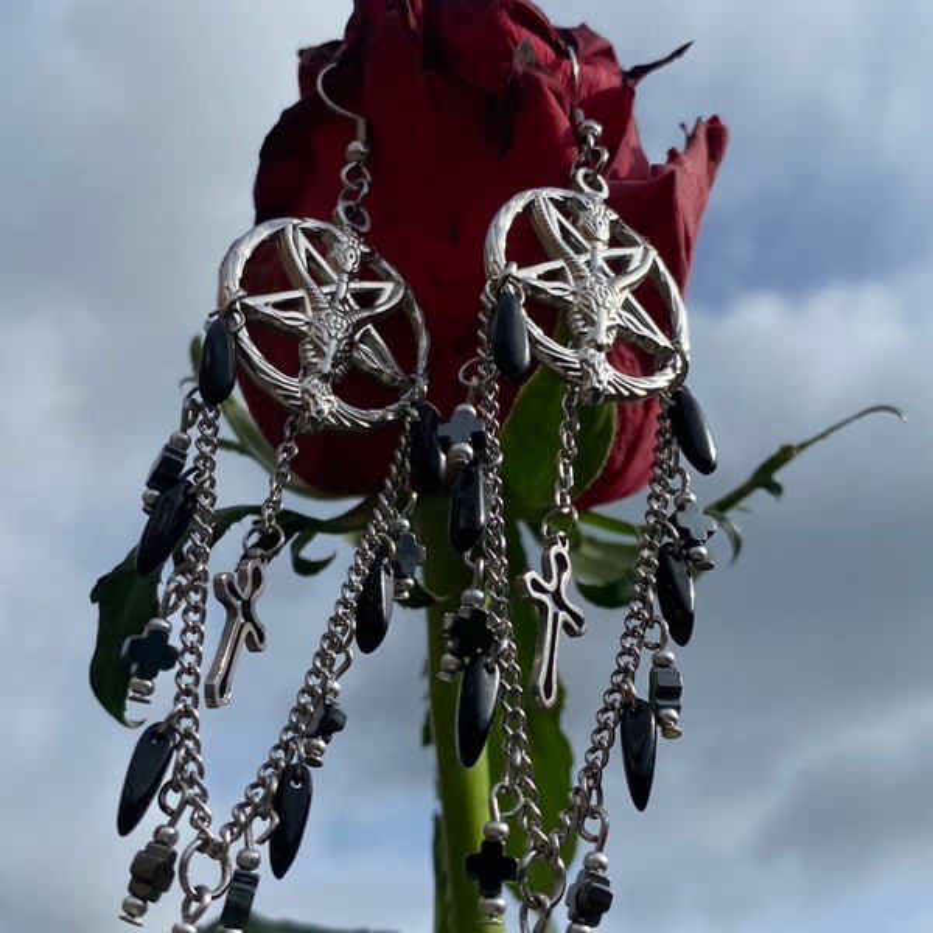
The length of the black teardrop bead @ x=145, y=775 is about 1.7 centimetres.
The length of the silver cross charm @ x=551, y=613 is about 2.5 centimetres.
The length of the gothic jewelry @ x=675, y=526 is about 13.2 centimetres.
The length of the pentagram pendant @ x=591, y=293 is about 3.7 centimetres.
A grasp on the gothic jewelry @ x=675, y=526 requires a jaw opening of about 3.4 centimetres.
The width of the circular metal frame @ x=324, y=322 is 3.6 centimetres.
